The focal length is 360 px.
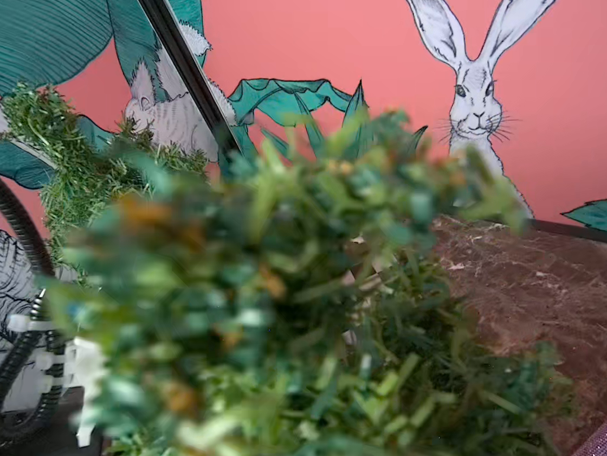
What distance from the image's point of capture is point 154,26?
0.72 m

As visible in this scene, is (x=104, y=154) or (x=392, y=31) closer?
(x=104, y=154)

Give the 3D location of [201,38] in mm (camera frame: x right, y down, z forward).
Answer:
(-191, -323, 715)

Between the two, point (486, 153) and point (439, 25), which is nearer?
point (439, 25)

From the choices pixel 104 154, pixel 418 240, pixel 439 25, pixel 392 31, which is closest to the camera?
pixel 418 240

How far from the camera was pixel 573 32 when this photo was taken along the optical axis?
1.332 feet

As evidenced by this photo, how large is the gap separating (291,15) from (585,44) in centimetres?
36.8

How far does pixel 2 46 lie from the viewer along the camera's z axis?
21.44 inches

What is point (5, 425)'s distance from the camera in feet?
0.61

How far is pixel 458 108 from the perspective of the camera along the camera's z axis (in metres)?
0.52

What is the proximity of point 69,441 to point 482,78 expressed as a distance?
540 mm

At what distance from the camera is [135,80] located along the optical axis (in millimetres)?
704

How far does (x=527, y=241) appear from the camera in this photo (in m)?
0.51

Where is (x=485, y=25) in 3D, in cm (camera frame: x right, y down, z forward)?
(20.3, -20.7, 44.7)

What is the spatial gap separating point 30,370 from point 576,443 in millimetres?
459

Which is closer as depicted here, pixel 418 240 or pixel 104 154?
pixel 418 240

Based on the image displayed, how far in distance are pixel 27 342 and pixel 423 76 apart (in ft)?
1.70

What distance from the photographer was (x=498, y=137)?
20.26 inches

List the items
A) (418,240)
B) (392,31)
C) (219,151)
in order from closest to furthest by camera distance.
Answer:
(418,240)
(392,31)
(219,151)

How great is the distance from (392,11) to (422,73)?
0.08 metres

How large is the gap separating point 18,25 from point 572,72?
0.73 meters

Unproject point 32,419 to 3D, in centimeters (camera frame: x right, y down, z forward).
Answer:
(-16.1, 10.6, 19.7)

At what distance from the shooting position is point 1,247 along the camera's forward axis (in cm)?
56.7
